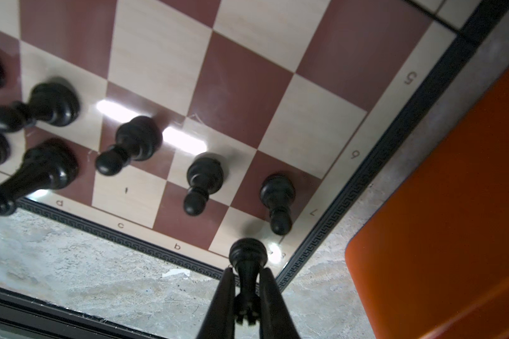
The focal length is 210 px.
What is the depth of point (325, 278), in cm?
14.3
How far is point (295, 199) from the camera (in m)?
0.098
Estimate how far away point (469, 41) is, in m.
0.069
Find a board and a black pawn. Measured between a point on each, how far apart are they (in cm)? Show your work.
Board: pixel (278, 66), depth ≈ 7.5 cm
Black pawn: pixel (137, 144), depth ≈ 8.1 cm
Gap across the image ≈ 5.8 cm
Depth gap = 8.1 - 7.5 = 0.6 cm
Straight-line distance = √(gap across the image² + depth gap²) = √(5.8² + 0.6²) = 5.8 cm
